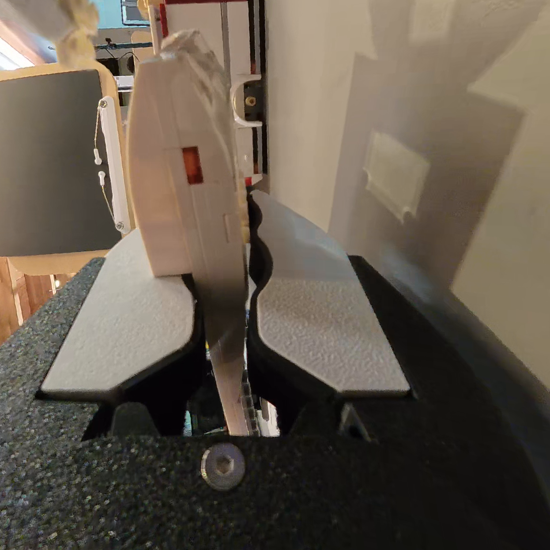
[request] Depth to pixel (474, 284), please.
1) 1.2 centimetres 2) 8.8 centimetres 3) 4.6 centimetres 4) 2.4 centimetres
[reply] 2)
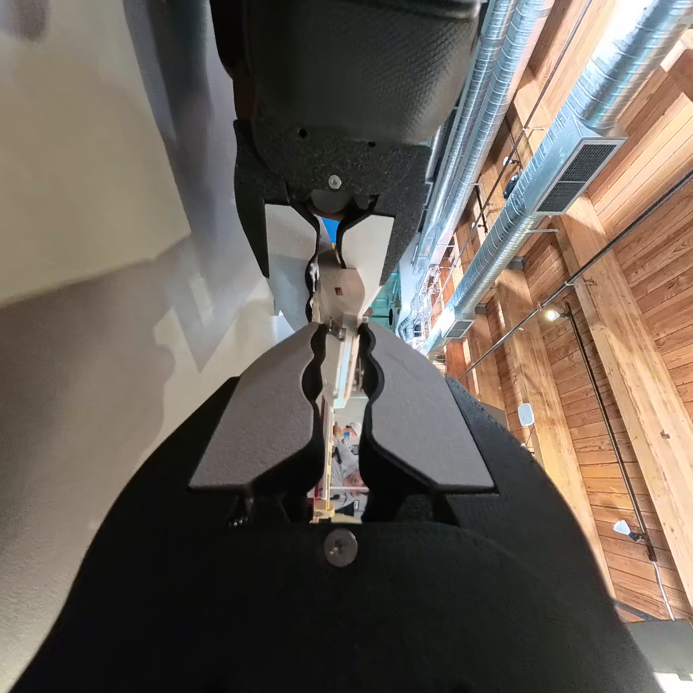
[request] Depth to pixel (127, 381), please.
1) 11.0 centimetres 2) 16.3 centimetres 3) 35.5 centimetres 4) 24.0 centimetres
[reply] 1)
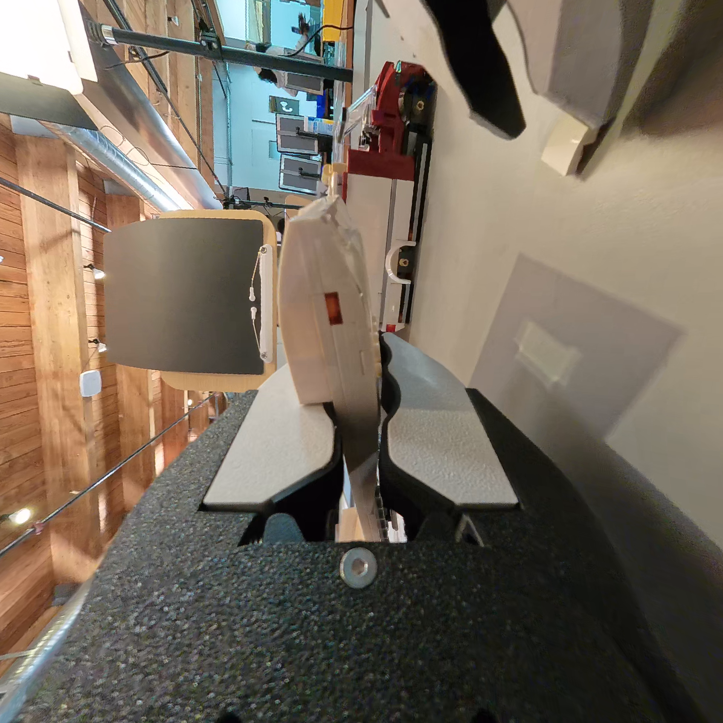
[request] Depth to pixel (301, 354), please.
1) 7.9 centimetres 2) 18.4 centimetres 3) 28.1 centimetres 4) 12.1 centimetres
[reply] 1)
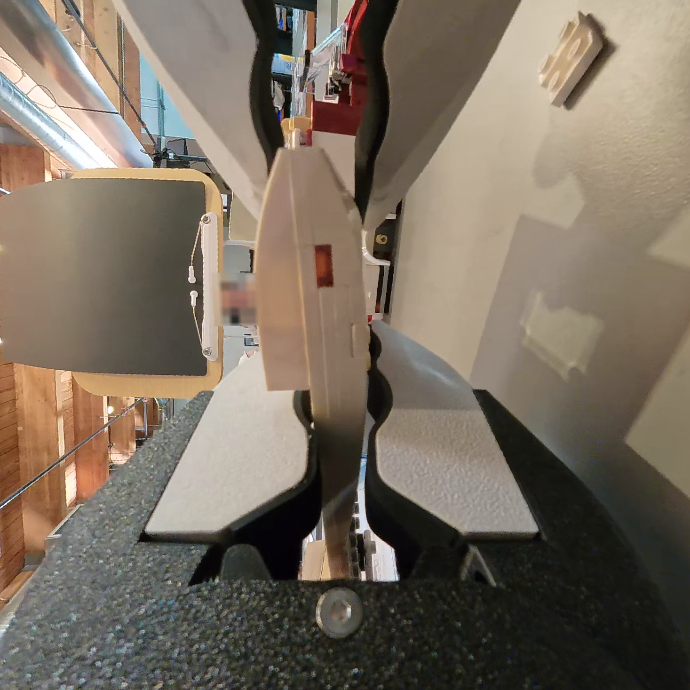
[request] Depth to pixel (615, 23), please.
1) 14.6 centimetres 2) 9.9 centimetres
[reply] 2)
